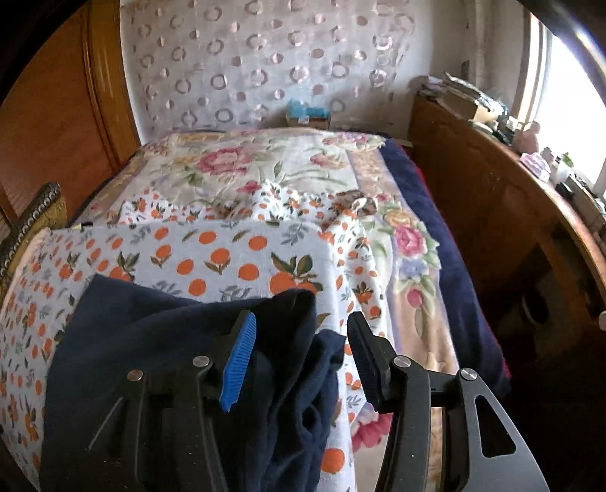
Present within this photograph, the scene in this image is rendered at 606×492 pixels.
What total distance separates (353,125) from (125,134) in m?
1.914

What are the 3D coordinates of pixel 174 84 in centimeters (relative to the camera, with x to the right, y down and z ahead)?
(-96.1, -140.6, 127.6)

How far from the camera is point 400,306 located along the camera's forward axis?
500 millimetres

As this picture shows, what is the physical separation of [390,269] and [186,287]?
1.521 feet

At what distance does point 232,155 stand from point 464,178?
128.7 cm

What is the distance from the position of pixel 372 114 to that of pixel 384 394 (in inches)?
79.41

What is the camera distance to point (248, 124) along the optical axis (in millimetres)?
1632

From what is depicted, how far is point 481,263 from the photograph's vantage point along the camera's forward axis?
1.020 metres

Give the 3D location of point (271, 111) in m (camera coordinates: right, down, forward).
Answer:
(-0.201, -1.188, 1.564)

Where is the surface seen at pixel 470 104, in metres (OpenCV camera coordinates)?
(1.007, -0.932, 0.866)

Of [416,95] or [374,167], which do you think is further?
[416,95]

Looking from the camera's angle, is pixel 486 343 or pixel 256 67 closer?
pixel 486 343

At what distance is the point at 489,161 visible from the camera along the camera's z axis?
0.849 m

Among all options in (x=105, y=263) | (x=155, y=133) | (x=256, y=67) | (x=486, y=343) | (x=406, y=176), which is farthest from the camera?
(x=155, y=133)

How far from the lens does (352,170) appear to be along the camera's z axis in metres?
0.918

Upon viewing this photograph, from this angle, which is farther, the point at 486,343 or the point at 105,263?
the point at 486,343

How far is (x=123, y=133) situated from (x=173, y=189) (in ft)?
4.398

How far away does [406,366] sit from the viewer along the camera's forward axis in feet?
0.233

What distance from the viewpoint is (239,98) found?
1.453 m

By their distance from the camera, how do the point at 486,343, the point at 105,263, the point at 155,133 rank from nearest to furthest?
the point at 105,263 → the point at 486,343 → the point at 155,133

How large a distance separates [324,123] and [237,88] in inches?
28.44

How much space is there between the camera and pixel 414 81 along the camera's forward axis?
4.210ft

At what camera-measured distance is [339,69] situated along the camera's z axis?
4.214 feet
